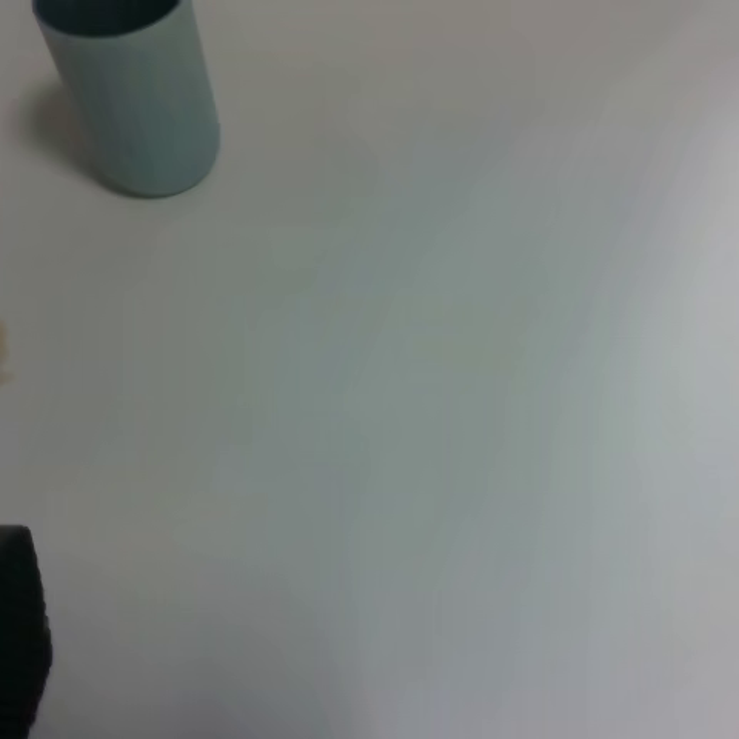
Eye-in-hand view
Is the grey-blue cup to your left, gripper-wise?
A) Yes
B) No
A)
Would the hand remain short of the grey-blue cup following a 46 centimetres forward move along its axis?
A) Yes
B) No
B)
